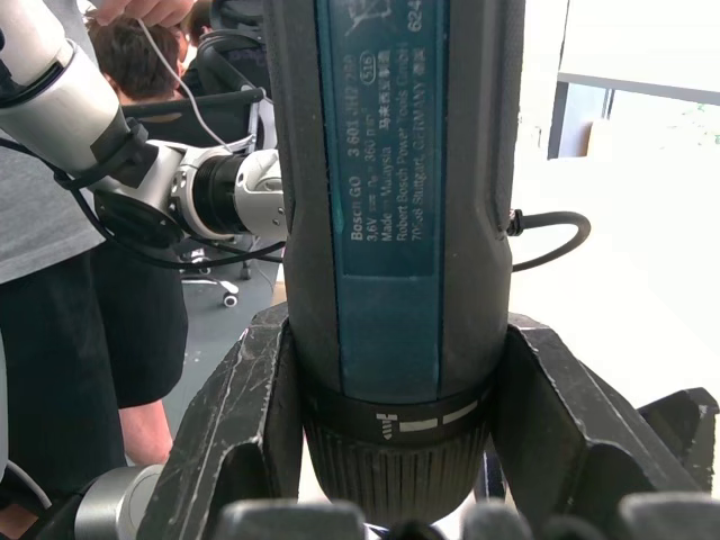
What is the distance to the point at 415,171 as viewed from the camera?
6.0cm

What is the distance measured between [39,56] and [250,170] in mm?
128

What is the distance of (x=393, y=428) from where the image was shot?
0.073 meters

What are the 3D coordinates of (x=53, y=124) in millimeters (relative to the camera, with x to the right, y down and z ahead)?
(-183, -84, 259)

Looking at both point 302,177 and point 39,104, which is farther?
point 39,104

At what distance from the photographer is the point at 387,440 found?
0.242ft

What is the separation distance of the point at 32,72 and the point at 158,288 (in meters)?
0.454

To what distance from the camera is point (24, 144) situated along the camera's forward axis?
0.273 metres

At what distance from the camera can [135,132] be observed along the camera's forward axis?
0.295 meters

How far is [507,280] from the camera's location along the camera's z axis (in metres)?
0.069

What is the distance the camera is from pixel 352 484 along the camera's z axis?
0.082m

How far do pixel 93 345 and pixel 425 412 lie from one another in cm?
58.3

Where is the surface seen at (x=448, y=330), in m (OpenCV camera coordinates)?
(0.013, 0.010, 0.066)

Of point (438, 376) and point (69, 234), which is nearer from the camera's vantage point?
point (438, 376)

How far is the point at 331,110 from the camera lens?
0.196ft

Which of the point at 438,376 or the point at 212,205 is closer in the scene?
the point at 438,376

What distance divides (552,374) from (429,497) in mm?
35

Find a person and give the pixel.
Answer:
[102,282]
